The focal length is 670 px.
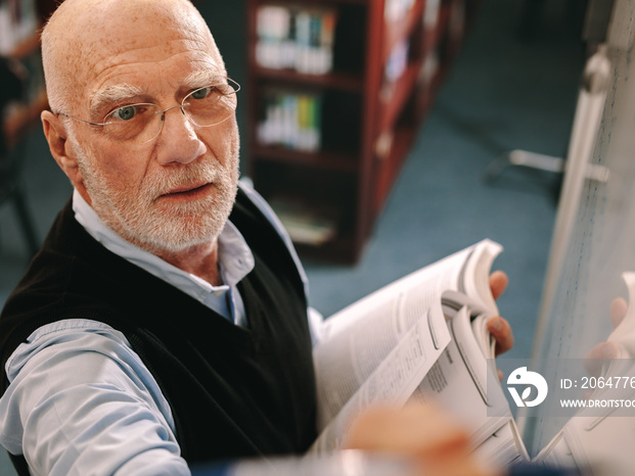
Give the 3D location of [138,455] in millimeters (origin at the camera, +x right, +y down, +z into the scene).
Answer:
(-189, 229, 706)

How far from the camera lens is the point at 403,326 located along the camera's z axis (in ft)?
3.60

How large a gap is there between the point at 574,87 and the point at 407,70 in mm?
1760

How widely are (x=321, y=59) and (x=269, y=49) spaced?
0.23 m

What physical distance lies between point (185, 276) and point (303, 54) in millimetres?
2033

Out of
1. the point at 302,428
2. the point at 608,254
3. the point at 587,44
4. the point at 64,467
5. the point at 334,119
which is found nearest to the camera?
the point at 64,467

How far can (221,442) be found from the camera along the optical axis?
0.98 metres

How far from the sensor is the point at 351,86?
2801 millimetres

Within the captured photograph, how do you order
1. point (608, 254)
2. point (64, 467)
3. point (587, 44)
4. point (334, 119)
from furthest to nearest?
1. point (334, 119)
2. point (587, 44)
3. point (608, 254)
4. point (64, 467)

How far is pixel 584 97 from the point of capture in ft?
4.20

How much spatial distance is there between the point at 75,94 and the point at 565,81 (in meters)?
4.61

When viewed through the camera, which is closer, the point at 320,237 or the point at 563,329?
the point at 563,329

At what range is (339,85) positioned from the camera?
9.23 feet

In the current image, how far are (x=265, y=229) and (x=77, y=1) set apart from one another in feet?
1.78

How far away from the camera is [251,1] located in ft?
9.09

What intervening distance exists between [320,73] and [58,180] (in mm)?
1691

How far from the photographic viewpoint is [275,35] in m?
2.85

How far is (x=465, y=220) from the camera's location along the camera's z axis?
3466 mm

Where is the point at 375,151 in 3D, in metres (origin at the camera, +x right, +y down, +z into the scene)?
(0.27, -0.39, 3.04)

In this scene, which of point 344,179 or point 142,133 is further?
point 344,179

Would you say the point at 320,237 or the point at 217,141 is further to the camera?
the point at 320,237

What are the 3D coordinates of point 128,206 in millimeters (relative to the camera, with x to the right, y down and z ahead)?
(-281, -46, 995)

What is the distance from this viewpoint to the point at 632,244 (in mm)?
792
